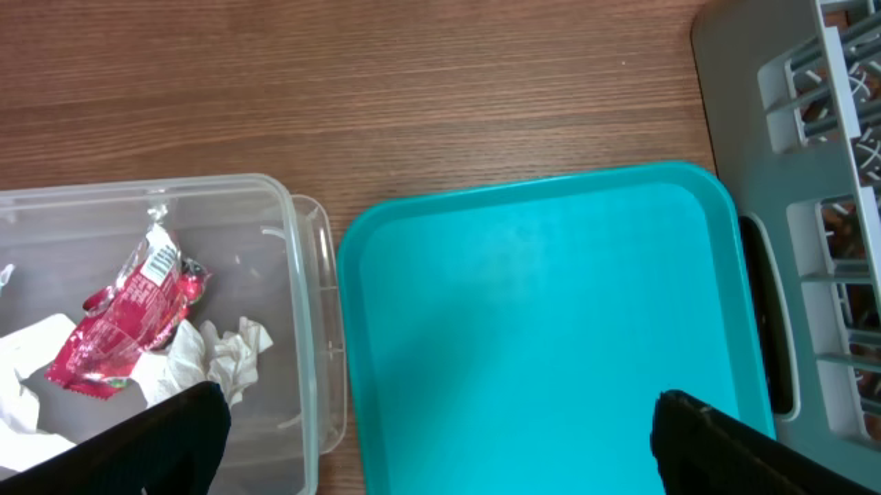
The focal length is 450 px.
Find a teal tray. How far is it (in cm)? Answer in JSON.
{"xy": [545, 294], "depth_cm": 34.3}
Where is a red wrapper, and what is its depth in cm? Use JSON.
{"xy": [135, 310], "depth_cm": 29.8}
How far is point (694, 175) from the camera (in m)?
0.341
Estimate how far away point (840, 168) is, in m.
0.261
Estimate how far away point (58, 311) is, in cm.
32.4
